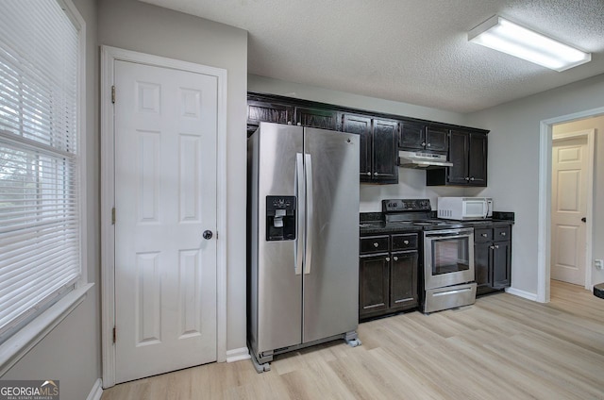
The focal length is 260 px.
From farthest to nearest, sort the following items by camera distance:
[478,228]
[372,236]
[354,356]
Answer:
[478,228]
[372,236]
[354,356]

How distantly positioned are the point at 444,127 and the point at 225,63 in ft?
9.77

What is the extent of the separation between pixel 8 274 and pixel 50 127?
692mm

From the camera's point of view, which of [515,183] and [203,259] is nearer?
[203,259]

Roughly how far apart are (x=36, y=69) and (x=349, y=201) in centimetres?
202

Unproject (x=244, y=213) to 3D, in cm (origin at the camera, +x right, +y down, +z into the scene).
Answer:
(-46, 11, 210)

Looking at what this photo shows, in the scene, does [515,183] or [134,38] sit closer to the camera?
[134,38]

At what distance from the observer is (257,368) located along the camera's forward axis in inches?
76.4

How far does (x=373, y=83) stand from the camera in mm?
3088

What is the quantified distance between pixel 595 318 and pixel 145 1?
5.09 metres

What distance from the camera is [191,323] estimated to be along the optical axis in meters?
1.93

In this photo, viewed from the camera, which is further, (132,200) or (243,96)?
(243,96)

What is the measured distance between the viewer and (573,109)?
3.05 meters

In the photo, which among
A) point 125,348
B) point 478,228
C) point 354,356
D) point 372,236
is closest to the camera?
point 125,348

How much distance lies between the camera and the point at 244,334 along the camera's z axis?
6.86 feet

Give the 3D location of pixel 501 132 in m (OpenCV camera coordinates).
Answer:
(2.88, -0.97, 3.75)

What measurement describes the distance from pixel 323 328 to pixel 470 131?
347 cm

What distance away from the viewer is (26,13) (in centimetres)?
105

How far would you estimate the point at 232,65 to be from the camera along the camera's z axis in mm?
2053

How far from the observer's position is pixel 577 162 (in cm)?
393

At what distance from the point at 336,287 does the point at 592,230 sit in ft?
13.3

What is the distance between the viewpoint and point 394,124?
3232 mm

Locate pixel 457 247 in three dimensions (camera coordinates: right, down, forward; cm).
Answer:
(188, 58, 314)
